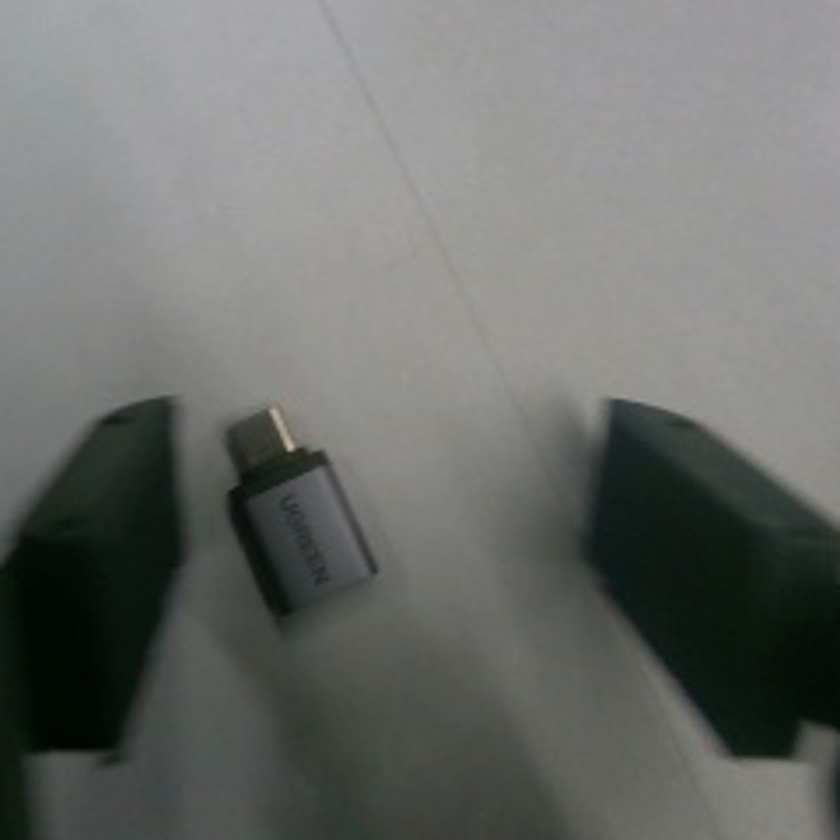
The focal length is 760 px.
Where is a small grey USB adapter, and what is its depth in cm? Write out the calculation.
Position in the image: (299, 533)
Opposite edges: (249, 421), (327, 597)
Size in the image = √((327 − 249)² + (597 − 421)²) = 193 px
True size ≈ 2.6 cm
Distance from the camera = focal length × true size / size in the image = 760 × 2.6 / 193 = 10.2 cm
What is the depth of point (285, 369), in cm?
11.1
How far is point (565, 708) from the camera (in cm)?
10.5
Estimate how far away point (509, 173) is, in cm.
11.4
